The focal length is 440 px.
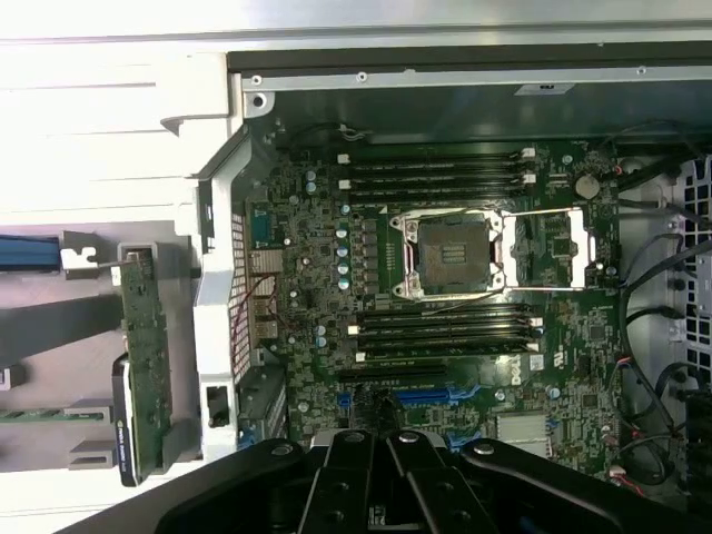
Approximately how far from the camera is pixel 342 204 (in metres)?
0.356

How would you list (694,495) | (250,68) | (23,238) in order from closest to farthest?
1. (250,68)
2. (23,238)
3. (694,495)

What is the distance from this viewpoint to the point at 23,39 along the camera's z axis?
365 mm

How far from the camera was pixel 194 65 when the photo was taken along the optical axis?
0.203m

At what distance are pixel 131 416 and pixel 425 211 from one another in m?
0.264

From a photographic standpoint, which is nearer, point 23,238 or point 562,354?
point 23,238

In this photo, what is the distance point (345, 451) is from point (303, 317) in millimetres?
261

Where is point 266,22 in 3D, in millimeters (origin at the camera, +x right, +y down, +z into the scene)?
(-75, -211, 367)

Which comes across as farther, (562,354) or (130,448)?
(562,354)

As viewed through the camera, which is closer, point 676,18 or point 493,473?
point 493,473

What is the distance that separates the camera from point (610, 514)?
7.7 cm

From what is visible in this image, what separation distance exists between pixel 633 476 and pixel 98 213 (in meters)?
0.510

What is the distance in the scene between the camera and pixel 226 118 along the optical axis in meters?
0.207

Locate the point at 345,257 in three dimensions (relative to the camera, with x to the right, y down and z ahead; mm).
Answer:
(-8, -12, 358)

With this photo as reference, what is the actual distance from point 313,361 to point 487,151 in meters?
0.223

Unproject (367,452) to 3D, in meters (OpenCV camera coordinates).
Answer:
(0.003, 0.041, 0.100)

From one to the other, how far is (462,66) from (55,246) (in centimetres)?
31.0

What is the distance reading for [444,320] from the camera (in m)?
0.362

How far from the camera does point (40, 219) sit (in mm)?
369

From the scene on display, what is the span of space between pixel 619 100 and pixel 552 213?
0.380ft

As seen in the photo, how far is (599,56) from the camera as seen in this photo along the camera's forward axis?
8.26 inches

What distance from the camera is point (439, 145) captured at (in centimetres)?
35.6

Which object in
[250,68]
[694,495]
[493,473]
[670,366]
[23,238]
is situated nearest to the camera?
[493,473]
